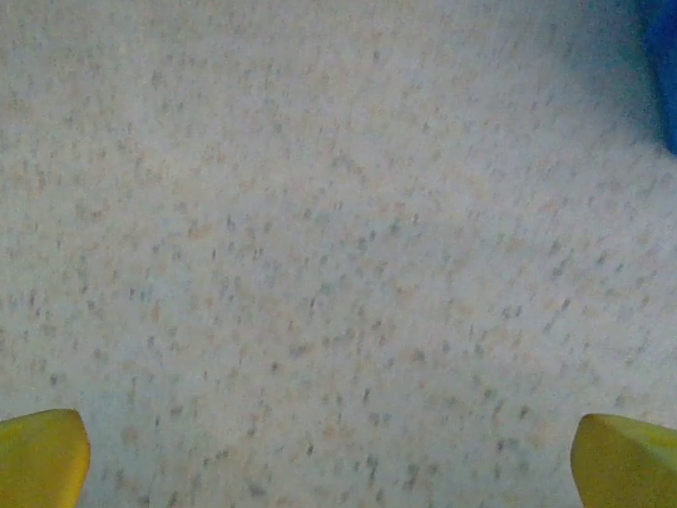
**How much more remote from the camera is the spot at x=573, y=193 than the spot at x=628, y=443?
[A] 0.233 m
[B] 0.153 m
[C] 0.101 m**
C

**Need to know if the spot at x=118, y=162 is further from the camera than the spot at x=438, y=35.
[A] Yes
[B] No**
B

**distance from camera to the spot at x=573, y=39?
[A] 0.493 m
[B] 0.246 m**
B

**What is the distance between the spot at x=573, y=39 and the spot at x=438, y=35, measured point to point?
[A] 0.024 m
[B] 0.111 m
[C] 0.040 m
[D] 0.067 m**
D

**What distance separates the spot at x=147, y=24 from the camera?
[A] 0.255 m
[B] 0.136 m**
A

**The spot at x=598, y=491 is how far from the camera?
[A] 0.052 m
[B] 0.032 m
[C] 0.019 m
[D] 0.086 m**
D

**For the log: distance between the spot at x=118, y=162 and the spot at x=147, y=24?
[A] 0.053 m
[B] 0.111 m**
B

